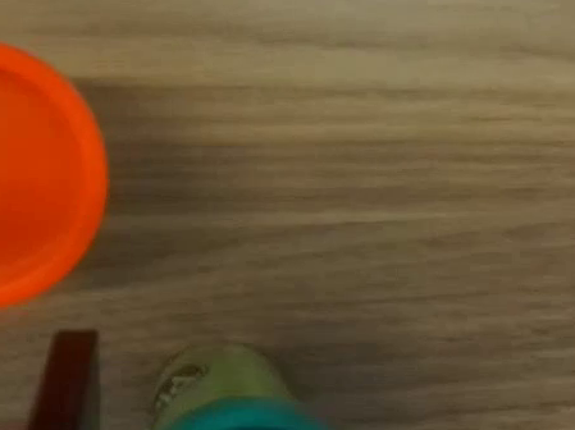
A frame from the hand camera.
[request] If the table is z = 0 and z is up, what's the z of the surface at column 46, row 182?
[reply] 5.3cm
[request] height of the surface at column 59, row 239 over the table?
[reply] 5.4cm
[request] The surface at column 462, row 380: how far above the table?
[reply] 0.0cm
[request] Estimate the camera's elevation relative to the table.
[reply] 22.6cm
